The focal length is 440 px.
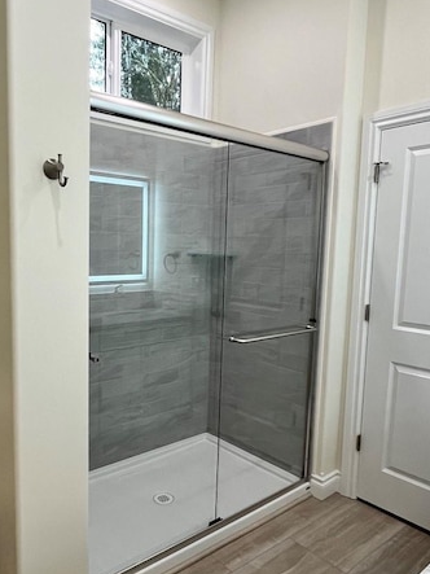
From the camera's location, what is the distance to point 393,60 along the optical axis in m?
2.32

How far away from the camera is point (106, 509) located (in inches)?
86.5

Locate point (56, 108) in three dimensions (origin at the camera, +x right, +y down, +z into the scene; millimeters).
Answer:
(-466, -517, 1258)

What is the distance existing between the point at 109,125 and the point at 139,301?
1.19 m

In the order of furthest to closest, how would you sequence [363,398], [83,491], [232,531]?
[363,398] > [232,531] > [83,491]

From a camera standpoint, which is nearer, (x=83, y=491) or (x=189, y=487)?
(x=83, y=491)

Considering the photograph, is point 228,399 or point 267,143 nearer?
point 267,143

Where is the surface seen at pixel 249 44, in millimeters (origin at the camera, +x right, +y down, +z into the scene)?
(176, -1399, 2673)

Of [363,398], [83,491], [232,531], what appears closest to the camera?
[83,491]

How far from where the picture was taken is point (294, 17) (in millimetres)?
2464

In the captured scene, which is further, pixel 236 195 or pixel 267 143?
pixel 236 195

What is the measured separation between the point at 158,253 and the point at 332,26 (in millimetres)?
1442

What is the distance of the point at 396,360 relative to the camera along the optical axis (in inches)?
92.8

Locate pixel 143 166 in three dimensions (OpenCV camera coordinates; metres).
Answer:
(-0.41, -0.67, 2.46)

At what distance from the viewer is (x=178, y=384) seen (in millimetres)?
2891

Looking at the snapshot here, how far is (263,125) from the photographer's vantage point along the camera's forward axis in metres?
2.63

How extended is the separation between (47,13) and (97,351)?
166 cm

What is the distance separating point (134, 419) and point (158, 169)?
150cm

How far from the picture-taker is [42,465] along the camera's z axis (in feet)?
4.30

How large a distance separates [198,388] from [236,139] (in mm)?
1642

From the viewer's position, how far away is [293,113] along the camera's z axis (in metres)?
2.50

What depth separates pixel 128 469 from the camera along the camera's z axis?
102 inches

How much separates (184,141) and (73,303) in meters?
1.43
